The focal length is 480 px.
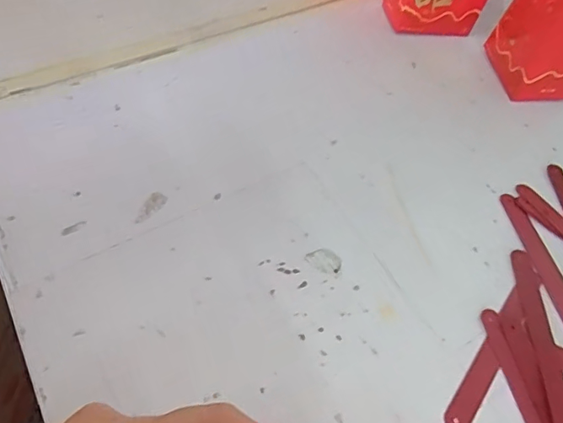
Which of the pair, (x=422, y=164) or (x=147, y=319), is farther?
(x=422, y=164)

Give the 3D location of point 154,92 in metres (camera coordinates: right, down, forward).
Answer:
(-0.115, -0.108, 0.425)

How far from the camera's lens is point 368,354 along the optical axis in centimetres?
30.4

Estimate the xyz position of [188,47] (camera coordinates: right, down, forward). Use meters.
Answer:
(-0.095, -0.166, 0.472)

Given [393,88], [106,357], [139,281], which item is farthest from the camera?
[393,88]

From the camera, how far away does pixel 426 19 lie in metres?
0.492

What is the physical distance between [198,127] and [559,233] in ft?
0.973

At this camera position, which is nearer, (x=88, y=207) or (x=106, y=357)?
(x=106, y=357)

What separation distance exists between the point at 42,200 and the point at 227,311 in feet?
0.541

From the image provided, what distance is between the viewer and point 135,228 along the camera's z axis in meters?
0.343

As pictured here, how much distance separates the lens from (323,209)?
367mm

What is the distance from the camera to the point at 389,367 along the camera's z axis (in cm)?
30.0

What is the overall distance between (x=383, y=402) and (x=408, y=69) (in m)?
0.324

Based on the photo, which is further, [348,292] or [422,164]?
[422,164]

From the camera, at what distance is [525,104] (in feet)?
1.489

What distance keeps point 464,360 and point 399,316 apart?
45 millimetres

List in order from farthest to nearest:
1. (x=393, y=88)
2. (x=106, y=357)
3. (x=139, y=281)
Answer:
(x=393, y=88), (x=139, y=281), (x=106, y=357)

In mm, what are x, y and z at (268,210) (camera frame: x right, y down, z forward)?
(-10, -1, 363)

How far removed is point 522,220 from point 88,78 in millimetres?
390

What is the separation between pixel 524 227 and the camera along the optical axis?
1.215ft

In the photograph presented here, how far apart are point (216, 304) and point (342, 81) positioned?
0.833ft

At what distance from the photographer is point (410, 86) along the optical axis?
0.463 meters

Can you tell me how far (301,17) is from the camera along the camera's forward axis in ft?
1.715
